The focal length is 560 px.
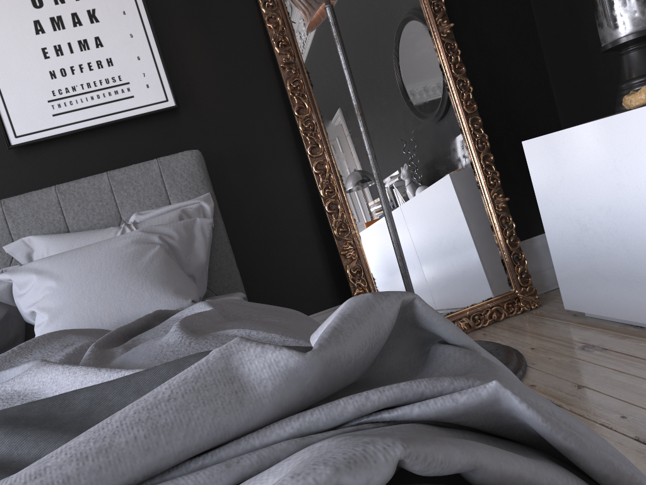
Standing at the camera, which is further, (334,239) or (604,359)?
(334,239)

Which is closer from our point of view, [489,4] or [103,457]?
[103,457]

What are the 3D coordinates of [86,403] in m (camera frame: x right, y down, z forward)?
(-0.34, 0.21, 0.79)

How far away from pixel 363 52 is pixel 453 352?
2.50 meters

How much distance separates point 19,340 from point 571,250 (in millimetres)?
2459

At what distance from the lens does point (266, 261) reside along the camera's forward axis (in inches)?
114

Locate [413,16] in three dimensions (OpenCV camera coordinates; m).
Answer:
(0.48, -1.26, 2.99)

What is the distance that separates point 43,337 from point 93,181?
1098mm

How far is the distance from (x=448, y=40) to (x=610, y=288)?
1.54m

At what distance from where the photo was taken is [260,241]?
2.89 metres

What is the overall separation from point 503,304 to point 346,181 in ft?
3.52

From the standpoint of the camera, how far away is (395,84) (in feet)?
9.66

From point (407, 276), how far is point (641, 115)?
1.04m

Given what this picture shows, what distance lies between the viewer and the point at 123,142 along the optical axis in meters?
2.71

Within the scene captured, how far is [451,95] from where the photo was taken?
3.00 meters

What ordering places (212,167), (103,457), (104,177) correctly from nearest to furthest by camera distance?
1. (103,457)
2. (104,177)
3. (212,167)

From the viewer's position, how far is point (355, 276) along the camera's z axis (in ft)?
9.23

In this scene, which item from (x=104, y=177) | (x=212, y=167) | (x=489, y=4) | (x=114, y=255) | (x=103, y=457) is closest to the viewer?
(x=103, y=457)

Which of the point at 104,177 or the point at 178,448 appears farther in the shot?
the point at 104,177

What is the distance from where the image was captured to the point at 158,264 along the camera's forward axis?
6.86 feet

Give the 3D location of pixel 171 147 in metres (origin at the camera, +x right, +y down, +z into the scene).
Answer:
(-0.75, -0.52, 2.76)

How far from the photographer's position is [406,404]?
585 millimetres

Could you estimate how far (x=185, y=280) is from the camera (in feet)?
7.05
